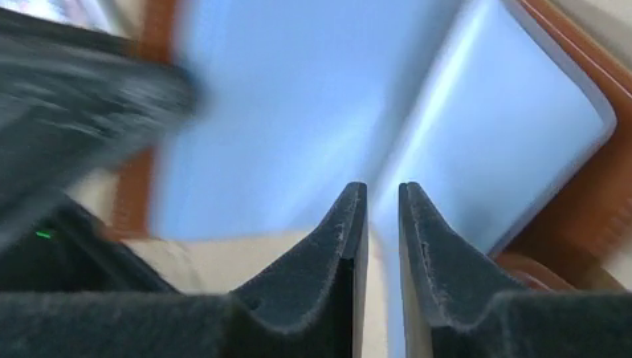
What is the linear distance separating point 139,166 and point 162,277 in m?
0.210

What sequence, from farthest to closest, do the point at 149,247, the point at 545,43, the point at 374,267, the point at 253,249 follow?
the point at 149,247 → the point at 253,249 → the point at 374,267 → the point at 545,43

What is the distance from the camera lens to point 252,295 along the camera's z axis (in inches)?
3.22

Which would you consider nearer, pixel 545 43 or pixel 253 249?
pixel 545 43

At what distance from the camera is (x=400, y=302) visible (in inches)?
8.31

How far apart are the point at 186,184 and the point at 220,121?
0.071ft

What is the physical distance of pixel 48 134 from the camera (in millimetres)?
136

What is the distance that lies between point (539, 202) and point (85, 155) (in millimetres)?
108

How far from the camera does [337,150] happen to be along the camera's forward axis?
16.7cm

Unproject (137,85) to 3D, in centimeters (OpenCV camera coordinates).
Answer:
(-3.9, -2.1, 13.2)

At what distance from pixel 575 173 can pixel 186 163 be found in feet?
0.327

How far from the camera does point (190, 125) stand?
146 millimetres

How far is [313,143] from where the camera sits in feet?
0.533

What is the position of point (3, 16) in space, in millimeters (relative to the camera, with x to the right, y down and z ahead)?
(-70, -37, 136)

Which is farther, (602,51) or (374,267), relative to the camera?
(374,267)

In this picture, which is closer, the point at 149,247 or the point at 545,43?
the point at 545,43

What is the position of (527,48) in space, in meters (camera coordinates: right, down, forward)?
(0.049, -0.030, 0.128)

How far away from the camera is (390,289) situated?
0.710 feet

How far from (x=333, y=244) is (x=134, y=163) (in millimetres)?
70

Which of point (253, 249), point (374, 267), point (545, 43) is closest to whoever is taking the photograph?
point (545, 43)

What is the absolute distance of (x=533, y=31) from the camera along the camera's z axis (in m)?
0.128

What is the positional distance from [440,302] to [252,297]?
0.082ft

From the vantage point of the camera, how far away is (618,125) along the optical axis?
0.422 ft
